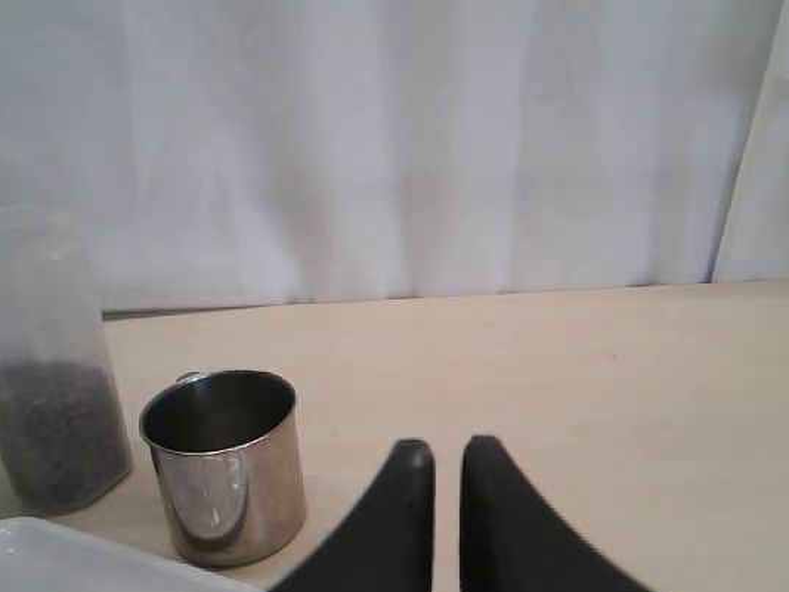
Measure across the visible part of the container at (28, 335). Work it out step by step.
True span ≈ 18.5 cm
Edges: (2, 209), (65, 511)
Span in the image = sqrt((65 - 2)^2 + (511 - 209)^2) = 309 px
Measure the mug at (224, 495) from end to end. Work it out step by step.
True span ≈ 11.0 cm
Edges: (214, 373), (231, 565)
Span in the image = sqrt((231 - 214)^2 + (565 - 373)^2) = 193 px
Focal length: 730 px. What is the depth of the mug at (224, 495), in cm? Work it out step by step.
Depth = focal length * true span / span in the image = 730 * 11.0 / 193 = 41.6 cm
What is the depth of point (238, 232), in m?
0.687
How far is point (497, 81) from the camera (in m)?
0.636
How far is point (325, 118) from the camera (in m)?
0.643
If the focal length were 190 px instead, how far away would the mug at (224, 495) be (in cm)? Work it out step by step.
Depth = focal length * true span / span in the image = 190 * 11.0 / 193 = 10.8 cm
